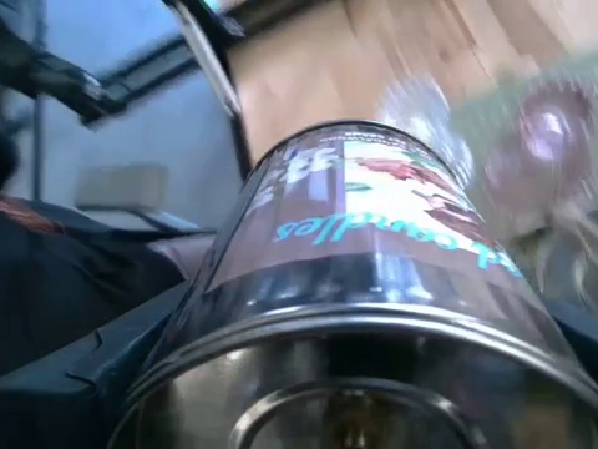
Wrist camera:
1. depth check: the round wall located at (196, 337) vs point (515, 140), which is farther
point (515, 140)
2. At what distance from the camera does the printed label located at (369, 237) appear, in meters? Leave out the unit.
0.071
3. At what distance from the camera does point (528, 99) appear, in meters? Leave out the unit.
0.283
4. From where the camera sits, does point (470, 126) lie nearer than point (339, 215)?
No
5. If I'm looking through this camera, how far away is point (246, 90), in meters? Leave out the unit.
0.593
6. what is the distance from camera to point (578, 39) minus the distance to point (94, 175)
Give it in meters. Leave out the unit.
-0.391
